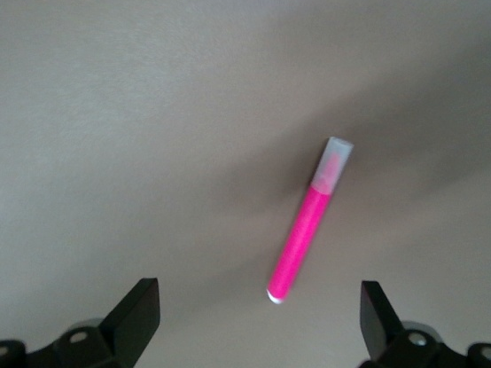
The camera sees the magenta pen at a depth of 23.5 cm.
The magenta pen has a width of 1.6 cm.
